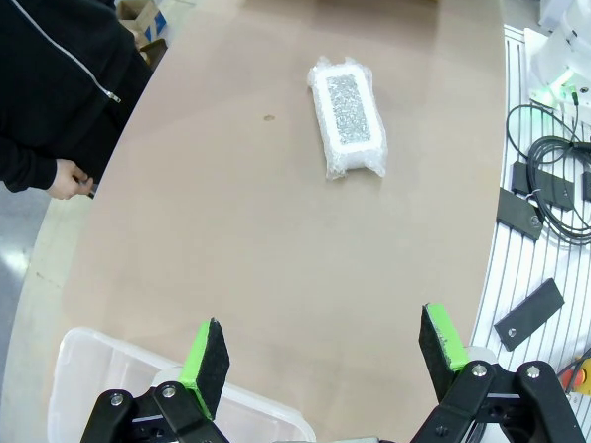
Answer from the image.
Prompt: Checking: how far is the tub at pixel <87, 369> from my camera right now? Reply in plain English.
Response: It's roughly 41 cm from the lens.

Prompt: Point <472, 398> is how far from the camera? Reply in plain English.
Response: Looks like 8 cm.

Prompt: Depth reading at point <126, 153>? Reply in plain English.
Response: It's about 54 cm away.

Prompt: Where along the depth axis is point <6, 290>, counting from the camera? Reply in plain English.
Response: Close to 144 cm.

